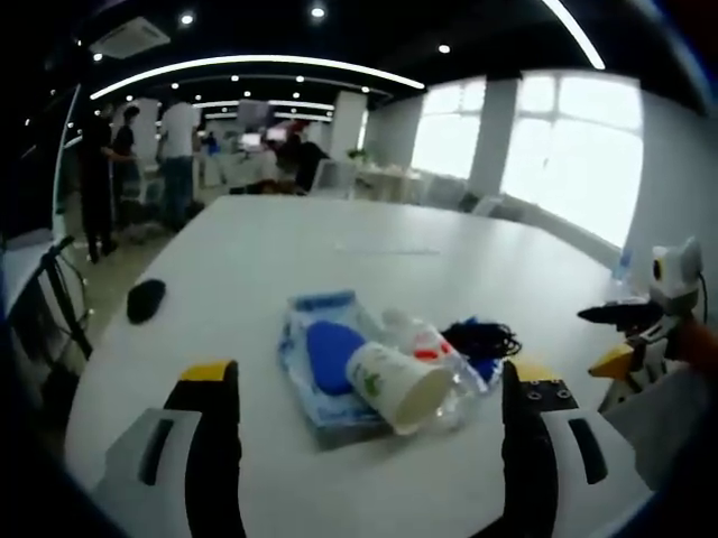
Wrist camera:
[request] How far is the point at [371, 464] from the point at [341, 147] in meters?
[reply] Approximately 5.68 meters
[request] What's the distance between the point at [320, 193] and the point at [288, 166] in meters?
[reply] Approximately 0.53 meters
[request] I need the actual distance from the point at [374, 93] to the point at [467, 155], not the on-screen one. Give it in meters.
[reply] Approximately 3.29 meters
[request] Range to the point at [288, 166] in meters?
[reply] Approximately 2.19 meters
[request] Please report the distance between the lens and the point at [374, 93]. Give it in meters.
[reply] Approximately 4.71 meters
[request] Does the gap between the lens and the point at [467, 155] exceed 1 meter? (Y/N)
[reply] Y
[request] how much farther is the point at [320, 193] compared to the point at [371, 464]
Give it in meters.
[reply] Approximately 1.90 meters
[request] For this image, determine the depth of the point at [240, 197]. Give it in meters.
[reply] Approximately 0.92 meters
